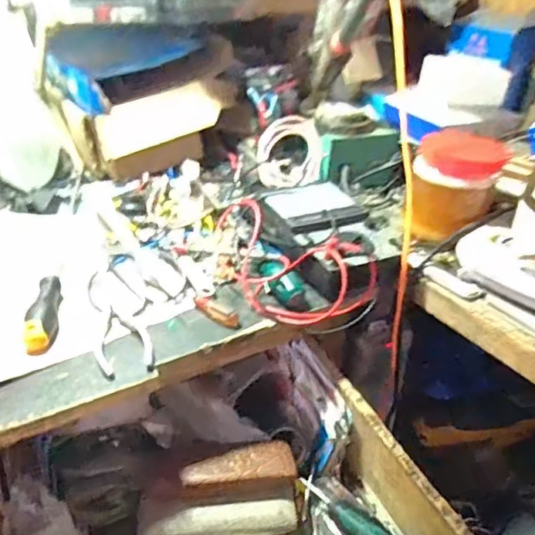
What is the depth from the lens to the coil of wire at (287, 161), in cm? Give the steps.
Opposite edges: (290, 115), (290, 188)
Physical span across the line of sight ≈ 10.0 cm
Span in the image = 188 - 115 = 73 px
Focal length ≈ 540 px
Depth = focal length * physical span / span in the image = 540 * 10.0 / 73 = 74.0 cm
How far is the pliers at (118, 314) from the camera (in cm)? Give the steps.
Opposite edges: (95, 271), (114, 378)
Physical span across the line of sight ≈ 10.8 cm
Span in the image = sqrt((114 - 95)^2 + (378 - 271)^2) = 109 px
Depth = focal length * physical span / span in the image = 540 * 10.8 / 109 = 53.5 cm
